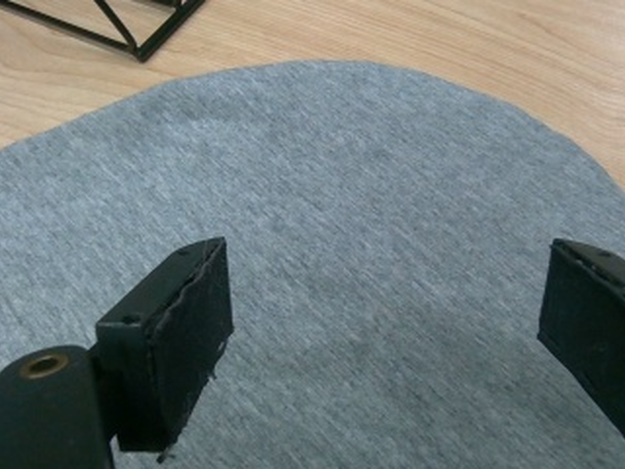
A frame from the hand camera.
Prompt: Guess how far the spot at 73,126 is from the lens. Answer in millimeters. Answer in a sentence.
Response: It's roughly 162 mm from the lens.

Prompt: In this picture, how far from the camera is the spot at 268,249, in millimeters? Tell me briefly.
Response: Estimated at 140 mm.

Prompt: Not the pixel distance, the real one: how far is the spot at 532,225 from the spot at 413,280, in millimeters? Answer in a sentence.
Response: That's roughly 47 mm.

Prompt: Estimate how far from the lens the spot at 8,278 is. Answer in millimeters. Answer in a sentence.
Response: I'd estimate 139 mm.

